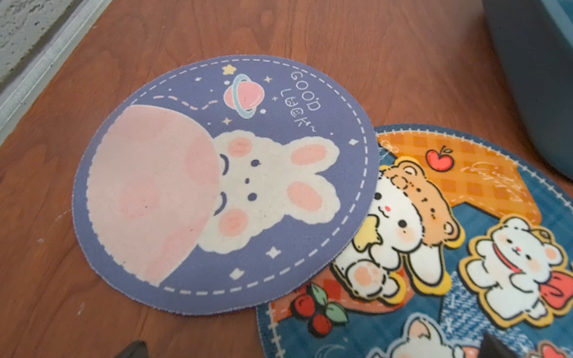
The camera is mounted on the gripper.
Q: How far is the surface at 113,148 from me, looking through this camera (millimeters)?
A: about 213mm
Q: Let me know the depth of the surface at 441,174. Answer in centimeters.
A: about 18.5cm
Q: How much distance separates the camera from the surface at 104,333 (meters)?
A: about 0.158m
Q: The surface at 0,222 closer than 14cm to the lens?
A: no
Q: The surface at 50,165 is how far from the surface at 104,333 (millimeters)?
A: about 111mm
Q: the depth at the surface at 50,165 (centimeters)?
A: about 21.6cm
